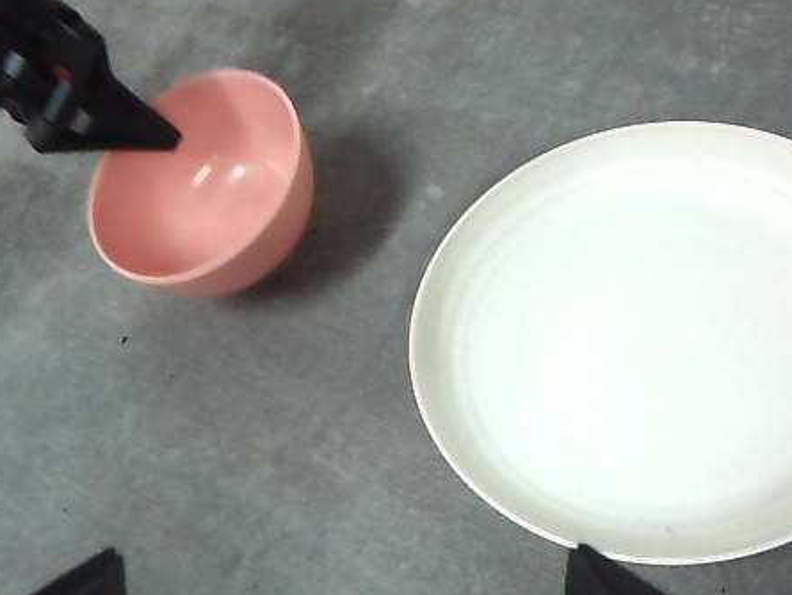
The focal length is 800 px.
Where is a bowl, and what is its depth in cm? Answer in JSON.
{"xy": [202, 218], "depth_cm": 45.2}
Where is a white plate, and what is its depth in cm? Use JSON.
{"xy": [657, 321], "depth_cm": 34.8}
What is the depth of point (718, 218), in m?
0.358
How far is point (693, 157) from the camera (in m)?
0.363
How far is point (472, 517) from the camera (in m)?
0.342
